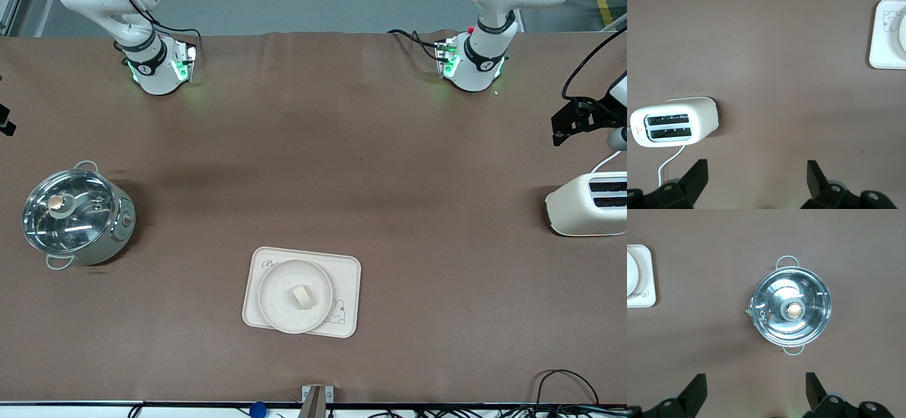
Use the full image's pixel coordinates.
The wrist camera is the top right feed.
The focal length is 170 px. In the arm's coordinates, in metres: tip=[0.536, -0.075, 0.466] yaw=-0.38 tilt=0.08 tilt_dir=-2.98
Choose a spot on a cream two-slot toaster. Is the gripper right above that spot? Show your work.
Cream two-slot toaster: at (675, 122)
Where the gripper would land: (773, 106)
Error right in the image: about -0.297 m
Error up in the image: about -0.026 m
Image right, in the arm's axes = (cos(yaw), sin(yaw)) = (cos(-0.38), sin(-0.38)) = (0.929, -0.371)
Image up, in the arm's axes = (-sin(yaw), cos(yaw)) = (0.371, 0.929)
Move = error right * image right + error up * image up = -0.297 * (0.929, -0.371) + (-0.026) * (0.371, 0.929) = (-0.286, 0.086) m
Goal = tip + move = (0.536, -0.075) + (-0.286, 0.086) = (0.250, 0.011) m
Distance to move = sqrt((-0.286)^2 + 0.086^2) = 0.299 m
Lined up (within 0.02 m)? 0.299 >= 0.02, so no
